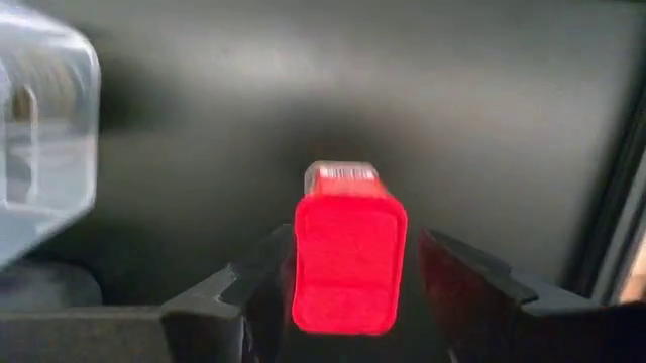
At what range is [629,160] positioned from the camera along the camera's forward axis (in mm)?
208

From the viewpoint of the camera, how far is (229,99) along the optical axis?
207 millimetres

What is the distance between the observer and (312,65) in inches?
7.94

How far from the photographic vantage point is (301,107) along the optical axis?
0.208 meters

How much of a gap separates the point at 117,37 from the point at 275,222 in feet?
0.492

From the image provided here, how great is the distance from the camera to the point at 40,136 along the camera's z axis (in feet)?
0.556

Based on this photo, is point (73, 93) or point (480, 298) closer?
point (480, 298)

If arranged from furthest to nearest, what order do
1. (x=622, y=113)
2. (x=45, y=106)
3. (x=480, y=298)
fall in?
(x=622, y=113), (x=45, y=106), (x=480, y=298)

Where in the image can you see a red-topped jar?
(350,264)

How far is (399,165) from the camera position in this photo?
0.215 metres

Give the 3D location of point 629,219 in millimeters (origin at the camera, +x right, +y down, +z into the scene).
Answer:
(196, 22, 212)

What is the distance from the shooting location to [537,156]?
0.212m

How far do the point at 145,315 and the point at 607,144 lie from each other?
0.267 metres

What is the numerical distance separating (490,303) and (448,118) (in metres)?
0.159

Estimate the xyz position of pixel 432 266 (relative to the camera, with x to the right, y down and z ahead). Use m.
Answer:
(0.031, 0.024, 0.096)

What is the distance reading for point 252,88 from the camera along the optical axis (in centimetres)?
20.6

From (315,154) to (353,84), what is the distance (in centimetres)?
5.0
